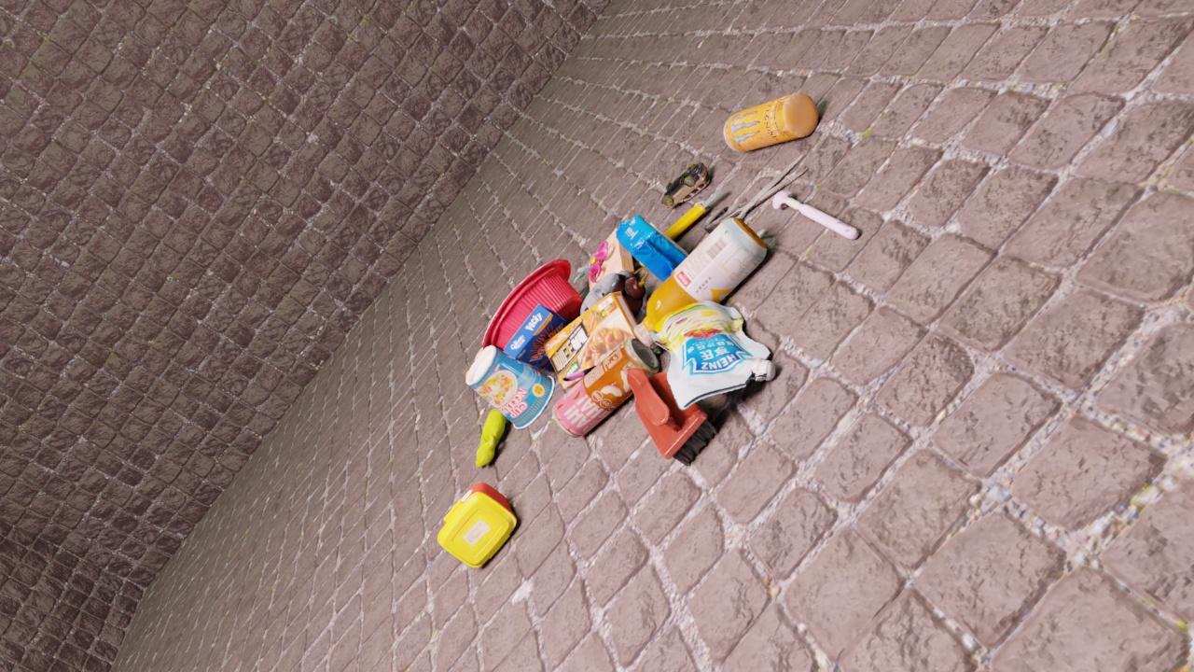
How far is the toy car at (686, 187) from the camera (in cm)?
132.3
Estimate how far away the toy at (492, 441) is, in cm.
133.3
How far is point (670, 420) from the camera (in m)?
0.907
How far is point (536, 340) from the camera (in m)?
1.264
